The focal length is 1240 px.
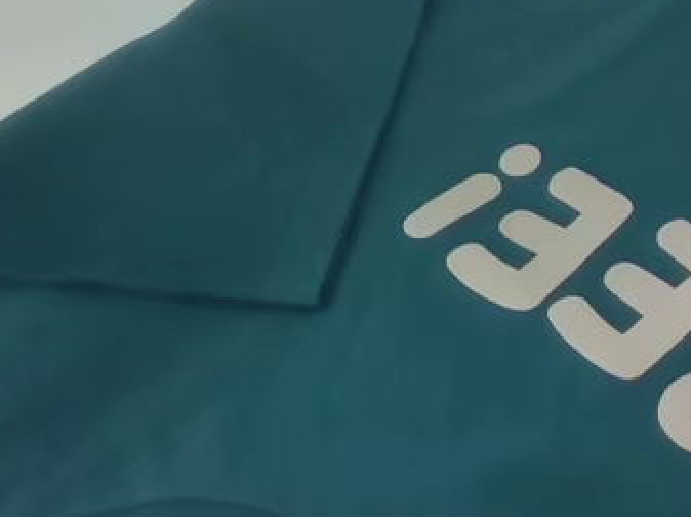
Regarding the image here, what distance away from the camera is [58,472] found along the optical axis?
1.214 feet

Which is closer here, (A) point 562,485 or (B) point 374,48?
(A) point 562,485

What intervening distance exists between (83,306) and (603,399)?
6.82 inches

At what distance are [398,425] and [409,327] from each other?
0.034 m

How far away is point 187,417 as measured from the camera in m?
0.370

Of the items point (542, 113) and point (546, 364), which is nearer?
point (546, 364)

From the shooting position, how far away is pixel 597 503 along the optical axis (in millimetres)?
317

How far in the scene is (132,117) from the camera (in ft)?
1.505

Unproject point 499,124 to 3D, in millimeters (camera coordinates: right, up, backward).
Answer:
(51, 45, -412)

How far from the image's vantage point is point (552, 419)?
1.100 ft

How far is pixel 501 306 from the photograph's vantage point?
364mm

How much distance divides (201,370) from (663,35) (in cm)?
18.9

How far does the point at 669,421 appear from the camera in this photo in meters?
0.325

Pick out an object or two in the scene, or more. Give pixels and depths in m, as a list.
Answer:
- shirt (199, 390): 0.375 m
- white lettering (659, 325): 0.345 m

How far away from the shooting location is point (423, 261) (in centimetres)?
38.3

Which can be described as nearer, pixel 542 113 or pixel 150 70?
pixel 542 113

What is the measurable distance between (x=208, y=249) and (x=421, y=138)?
0.081 meters

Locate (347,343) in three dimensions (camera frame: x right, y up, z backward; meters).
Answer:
(0.001, -0.025, -0.371)
